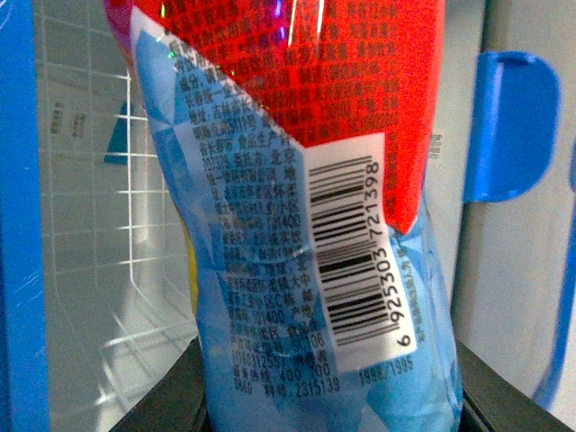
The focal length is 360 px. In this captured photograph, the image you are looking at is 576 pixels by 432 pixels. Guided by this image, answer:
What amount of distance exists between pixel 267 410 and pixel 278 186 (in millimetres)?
38

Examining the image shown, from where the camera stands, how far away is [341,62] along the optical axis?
0.194ft

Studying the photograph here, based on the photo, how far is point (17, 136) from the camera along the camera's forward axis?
0.430ft

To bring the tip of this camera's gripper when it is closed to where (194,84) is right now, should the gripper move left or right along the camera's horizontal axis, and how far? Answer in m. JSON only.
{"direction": "left", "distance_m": 0.024}

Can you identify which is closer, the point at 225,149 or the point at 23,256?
the point at 225,149

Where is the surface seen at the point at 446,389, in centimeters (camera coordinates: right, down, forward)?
(3.0, 3.2, 6.8)

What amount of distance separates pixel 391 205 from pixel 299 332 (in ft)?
0.088

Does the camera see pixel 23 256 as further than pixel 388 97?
Yes

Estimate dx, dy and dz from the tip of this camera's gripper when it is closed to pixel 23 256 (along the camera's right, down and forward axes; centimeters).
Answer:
(-10.8, -0.9, 3.3)

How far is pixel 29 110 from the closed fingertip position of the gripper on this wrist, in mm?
128

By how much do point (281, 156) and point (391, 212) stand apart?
21 millimetres

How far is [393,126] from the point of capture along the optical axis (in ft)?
0.201

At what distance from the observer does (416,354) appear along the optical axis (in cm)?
6.1

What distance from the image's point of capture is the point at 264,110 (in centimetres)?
6.0

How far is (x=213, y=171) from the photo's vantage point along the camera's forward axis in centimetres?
6.3

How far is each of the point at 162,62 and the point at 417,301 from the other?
0.061 metres

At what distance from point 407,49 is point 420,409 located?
0.062m

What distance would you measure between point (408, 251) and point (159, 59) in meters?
0.055

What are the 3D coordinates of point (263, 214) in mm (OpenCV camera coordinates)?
(-4, -1, 61)

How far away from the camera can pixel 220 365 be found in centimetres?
7.0

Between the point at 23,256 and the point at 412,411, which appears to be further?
the point at 23,256

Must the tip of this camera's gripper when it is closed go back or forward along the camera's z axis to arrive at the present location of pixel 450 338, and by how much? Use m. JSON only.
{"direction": "back", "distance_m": 0.031}

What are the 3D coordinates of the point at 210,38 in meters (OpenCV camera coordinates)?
(-0.013, -0.031, 0.060)

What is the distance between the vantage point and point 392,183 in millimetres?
62

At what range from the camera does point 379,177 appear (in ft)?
0.201
